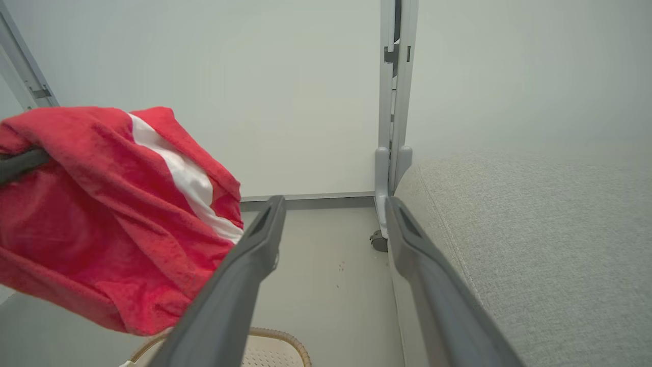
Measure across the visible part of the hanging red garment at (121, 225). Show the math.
Physical size ≈ 16.7 cm
Edge pixels: (121, 110), (121, 332)
Size in the image = 332 - 110 = 222 px
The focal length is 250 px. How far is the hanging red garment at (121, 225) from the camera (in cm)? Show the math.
Distance from the camera = focal length · physical size / size in the image = 250 · 16.7 / 222 = 18.8 cm
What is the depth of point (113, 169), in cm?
16.6
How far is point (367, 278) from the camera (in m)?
0.638
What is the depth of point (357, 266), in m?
0.672
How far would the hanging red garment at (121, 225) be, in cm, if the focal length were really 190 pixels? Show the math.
Distance from the camera = focal length · physical size / size in the image = 190 · 16.7 / 222 = 14.3 cm
